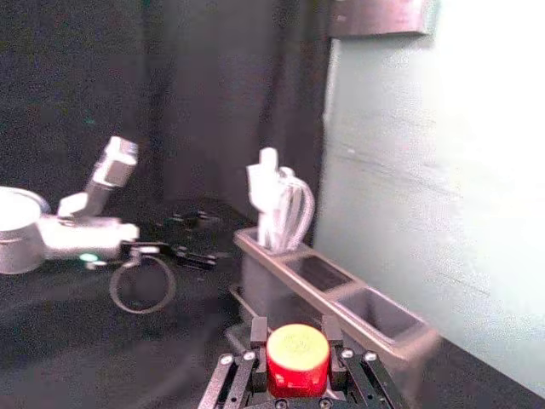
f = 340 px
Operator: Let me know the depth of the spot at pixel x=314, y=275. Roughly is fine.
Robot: About 33cm.
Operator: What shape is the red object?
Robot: It is round, like a short cylinder.
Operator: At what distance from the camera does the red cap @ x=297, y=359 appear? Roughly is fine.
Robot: About 12cm.
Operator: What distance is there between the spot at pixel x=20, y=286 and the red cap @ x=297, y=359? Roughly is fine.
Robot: About 56cm.
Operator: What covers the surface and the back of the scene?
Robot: Dark black cloth
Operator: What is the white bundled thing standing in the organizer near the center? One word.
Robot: Cable
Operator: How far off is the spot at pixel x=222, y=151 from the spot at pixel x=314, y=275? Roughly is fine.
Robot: About 67cm.
